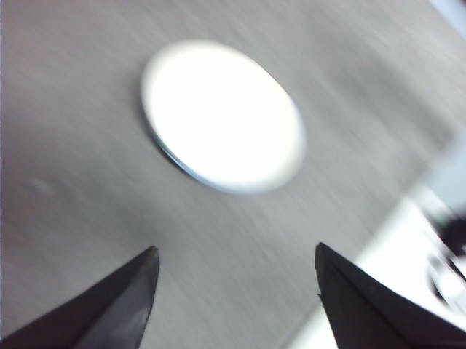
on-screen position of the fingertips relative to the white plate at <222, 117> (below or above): below
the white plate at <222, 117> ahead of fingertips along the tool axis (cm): 33.3
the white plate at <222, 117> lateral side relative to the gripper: left
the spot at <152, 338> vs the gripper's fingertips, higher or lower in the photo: lower
